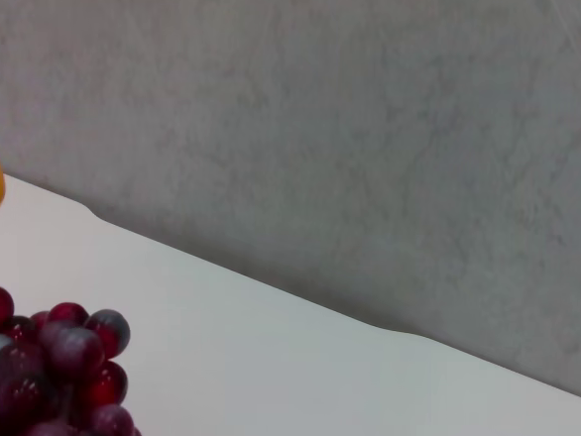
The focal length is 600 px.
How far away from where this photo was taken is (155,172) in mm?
660

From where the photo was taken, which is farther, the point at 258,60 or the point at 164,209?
the point at 164,209

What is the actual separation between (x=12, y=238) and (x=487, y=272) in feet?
1.417

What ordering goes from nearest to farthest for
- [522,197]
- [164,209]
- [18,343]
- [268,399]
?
[18,343]
[268,399]
[522,197]
[164,209]

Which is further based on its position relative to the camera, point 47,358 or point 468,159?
point 468,159

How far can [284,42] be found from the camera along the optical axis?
1.880 feet

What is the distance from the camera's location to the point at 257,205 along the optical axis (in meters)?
0.616

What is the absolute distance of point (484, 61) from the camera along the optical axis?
1.660ft

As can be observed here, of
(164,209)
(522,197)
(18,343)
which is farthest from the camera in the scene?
(164,209)

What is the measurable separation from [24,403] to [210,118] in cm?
46.6

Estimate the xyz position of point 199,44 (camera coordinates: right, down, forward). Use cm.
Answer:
(-9.1, -17.6, 61.0)

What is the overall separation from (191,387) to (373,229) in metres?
0.249

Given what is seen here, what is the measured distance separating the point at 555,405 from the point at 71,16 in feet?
2.027

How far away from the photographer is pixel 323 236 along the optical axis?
59.2 cm

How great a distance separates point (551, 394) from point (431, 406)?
140 millimetres

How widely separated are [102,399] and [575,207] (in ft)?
1.394

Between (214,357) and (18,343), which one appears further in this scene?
(214,357)

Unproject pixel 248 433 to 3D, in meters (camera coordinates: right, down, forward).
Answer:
(-0.025, 0.128, 0.359)

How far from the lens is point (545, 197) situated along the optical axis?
1.656 ft

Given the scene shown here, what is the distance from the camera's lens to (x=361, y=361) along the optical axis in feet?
1.614

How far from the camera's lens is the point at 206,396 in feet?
1.265

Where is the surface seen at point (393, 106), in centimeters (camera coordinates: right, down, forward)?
(9.2, -10.1, 54.2)

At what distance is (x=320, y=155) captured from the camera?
577mm
